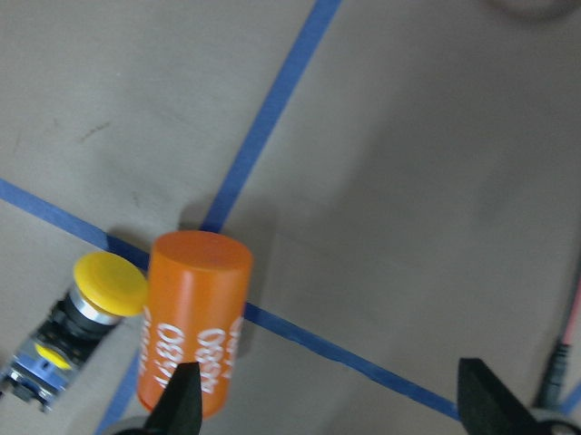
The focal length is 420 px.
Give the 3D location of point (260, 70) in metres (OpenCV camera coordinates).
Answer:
(-0.015, -0.070, 0.199)

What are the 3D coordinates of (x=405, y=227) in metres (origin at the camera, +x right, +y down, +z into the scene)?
(0.059, 0.004, 0.223)

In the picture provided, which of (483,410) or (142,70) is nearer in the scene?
(483,410)

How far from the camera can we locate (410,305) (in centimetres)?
23.6

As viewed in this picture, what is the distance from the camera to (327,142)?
0.209m

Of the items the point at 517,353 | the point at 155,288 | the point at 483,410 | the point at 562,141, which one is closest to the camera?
the point at 483,410

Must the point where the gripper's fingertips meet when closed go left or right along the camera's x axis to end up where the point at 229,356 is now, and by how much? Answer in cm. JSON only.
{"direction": "left", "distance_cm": 4.3}

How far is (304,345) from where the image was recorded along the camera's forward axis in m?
0.242

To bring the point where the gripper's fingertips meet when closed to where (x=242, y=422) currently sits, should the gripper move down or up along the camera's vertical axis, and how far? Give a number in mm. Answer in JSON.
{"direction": "down", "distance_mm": 67}

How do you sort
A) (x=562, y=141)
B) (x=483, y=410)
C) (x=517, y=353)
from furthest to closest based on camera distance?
1. (x=517, y=353)
2. (x=562, y=141)
3. (x=483, y=410)

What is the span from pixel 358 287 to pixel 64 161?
0.165 metres

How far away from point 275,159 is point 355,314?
0.098m

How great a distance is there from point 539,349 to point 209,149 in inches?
8.64

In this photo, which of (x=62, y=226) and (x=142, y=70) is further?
(x=62, y=226)

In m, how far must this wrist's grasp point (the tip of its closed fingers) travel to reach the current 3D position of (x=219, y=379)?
0.067

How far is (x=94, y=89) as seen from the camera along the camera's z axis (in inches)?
7.84

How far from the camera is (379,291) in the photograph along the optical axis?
23.3 cm

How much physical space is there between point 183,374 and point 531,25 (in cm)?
21.2

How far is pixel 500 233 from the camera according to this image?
225 mm

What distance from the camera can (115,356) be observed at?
243 mm

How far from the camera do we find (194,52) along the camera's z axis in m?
0.196

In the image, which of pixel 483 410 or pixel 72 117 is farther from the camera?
pixel 72 117

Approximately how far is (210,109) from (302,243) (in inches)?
3.26

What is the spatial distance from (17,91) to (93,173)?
5.0 centimetres

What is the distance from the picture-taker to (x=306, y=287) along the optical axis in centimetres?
23.1

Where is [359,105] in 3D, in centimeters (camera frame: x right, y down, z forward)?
(3.2, -5.5, 20.4)

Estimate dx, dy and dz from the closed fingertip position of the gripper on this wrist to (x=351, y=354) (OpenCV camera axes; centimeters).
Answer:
(2.2, 2.1, 8.4)
